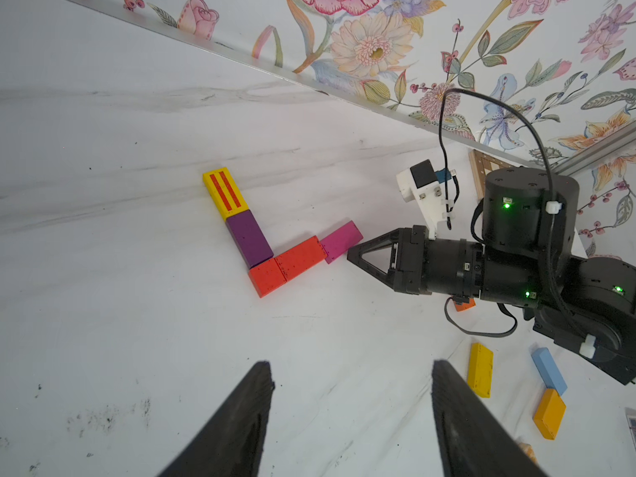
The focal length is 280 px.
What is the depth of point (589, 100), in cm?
62.3
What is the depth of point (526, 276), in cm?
24.9
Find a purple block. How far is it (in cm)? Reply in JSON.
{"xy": [249, 239], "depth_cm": 32.0}
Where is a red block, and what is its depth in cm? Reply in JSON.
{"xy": [302, 258], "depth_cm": 33.9}
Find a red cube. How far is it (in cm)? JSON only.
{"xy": [266, 277], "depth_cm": 31.0}
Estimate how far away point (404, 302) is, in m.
0.394
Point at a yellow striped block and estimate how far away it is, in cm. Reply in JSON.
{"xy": [223, 192], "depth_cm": 32.8}
